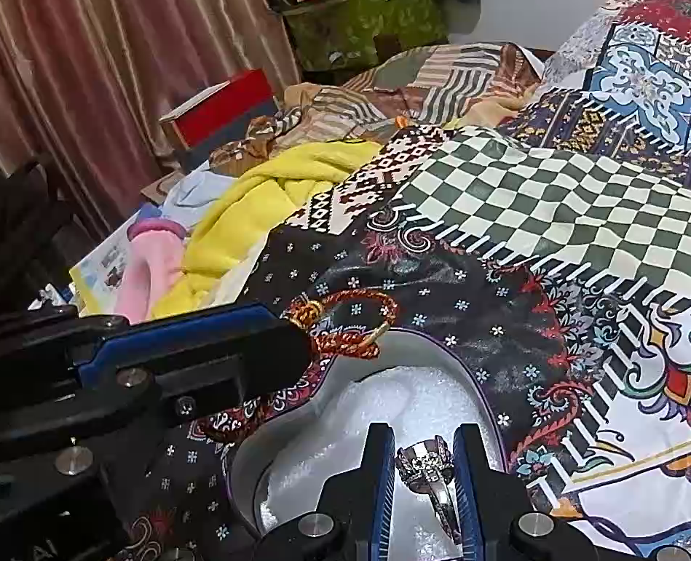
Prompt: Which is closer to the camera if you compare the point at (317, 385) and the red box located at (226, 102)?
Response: point at (317, 385)

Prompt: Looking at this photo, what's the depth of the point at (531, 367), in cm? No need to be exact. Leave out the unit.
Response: 18

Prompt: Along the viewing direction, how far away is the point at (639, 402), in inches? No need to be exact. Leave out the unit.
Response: 6

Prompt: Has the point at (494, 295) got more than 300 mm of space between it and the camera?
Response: no

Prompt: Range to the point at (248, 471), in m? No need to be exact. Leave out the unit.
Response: 0.15

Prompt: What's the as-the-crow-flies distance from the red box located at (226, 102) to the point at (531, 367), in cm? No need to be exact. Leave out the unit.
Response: 107

